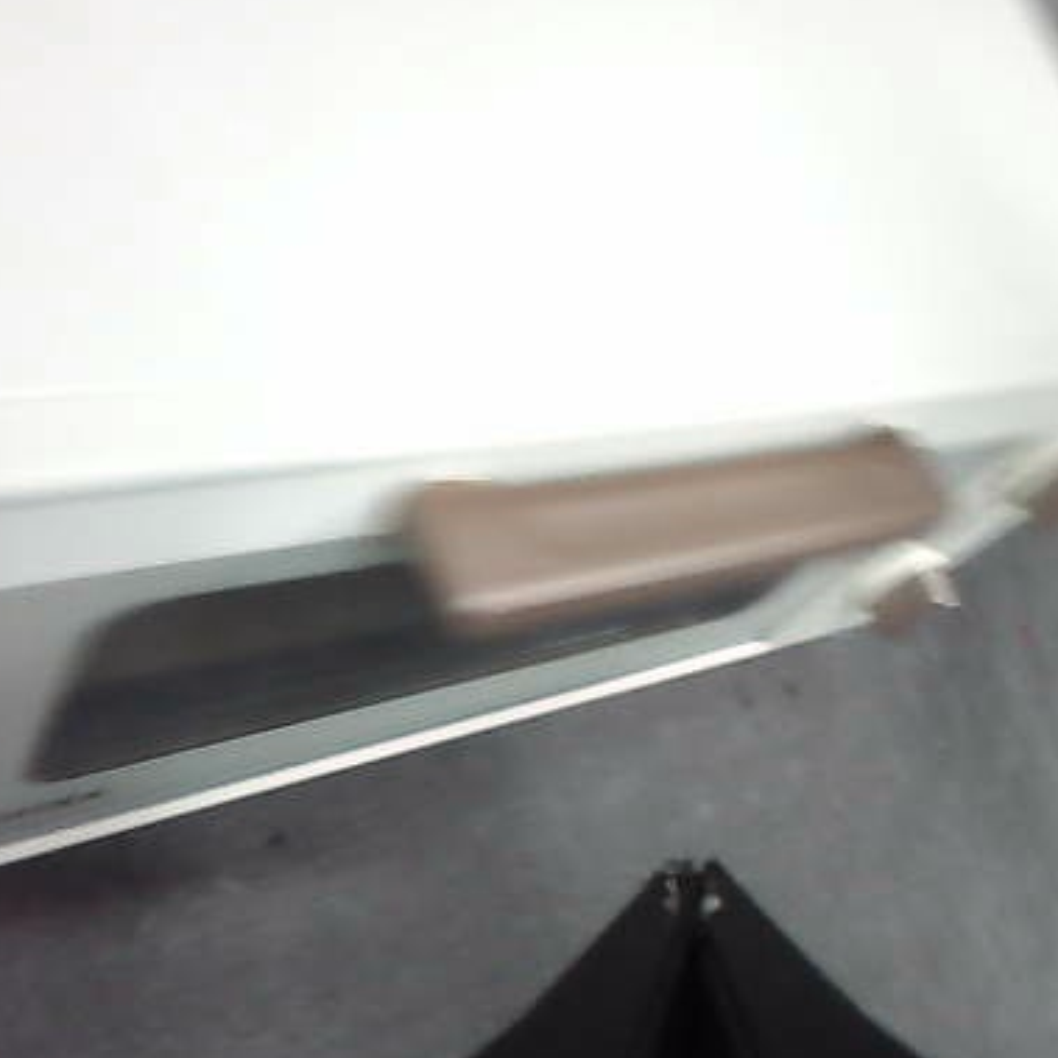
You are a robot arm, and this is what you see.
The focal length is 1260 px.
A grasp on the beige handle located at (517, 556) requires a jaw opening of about 0.025 m.
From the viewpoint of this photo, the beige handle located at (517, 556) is 0.209 m away.
